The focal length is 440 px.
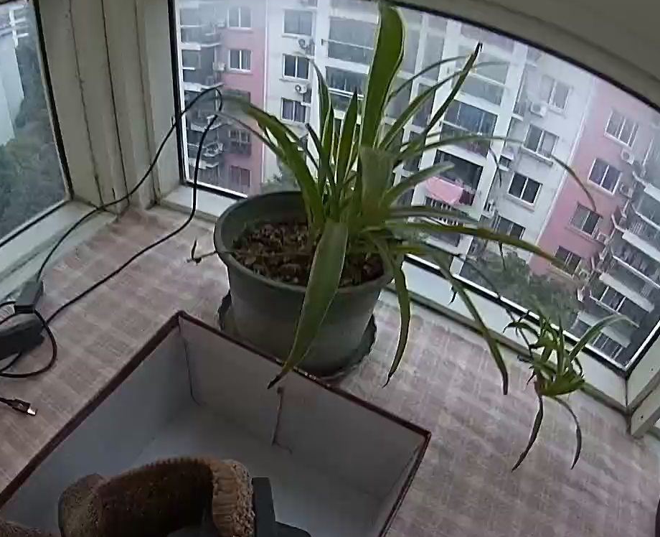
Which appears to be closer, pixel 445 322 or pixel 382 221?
pixel 382 221

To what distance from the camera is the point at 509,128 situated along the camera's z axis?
0.393 metres

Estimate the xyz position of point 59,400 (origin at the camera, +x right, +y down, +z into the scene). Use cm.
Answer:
(-23.9, 11.0, 32.7)

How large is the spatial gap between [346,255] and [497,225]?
18.2 centimetres

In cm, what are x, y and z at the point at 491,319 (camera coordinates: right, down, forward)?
(18.4, 4.8, 48.1)

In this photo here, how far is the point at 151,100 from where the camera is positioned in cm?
49.7

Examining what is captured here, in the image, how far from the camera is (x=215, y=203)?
58.2cm

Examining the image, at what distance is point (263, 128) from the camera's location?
332 millimetres

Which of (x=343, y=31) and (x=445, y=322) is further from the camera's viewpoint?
(x=445, y=322)

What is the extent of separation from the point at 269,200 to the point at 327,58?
17.0 centimetres

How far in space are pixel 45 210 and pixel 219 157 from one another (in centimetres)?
24.8

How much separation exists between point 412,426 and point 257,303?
15.1 centimetres

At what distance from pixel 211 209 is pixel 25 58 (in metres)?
0.320

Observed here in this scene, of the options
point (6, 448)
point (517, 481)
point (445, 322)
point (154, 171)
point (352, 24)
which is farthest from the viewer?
point (154, 171)

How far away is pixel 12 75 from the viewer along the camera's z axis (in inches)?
15.48

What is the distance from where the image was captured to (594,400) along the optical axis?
0.437 meters

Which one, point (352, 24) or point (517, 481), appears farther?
point (352, 24)

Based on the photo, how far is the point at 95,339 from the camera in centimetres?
39.1

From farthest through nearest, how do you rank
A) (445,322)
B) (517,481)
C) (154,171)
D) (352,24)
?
(154,171) → (445,322) → (352,24) → (517,481)

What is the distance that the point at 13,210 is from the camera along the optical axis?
46.4 centimetres

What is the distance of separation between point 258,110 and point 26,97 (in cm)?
33.2

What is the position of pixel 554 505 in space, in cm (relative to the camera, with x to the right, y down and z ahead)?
(21.8, 19.3, 32.6)

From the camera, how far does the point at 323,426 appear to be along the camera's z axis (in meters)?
0.289
